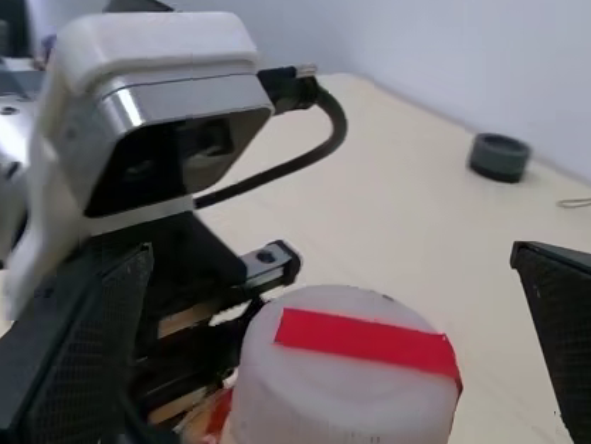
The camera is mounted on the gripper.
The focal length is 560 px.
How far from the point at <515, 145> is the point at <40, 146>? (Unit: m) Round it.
About 0.60 m, straight-line.
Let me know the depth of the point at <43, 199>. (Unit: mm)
141 mm.
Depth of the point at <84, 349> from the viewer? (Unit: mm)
About 71 mm from the camera.
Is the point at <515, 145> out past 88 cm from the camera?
nope
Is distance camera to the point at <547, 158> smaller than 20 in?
nope
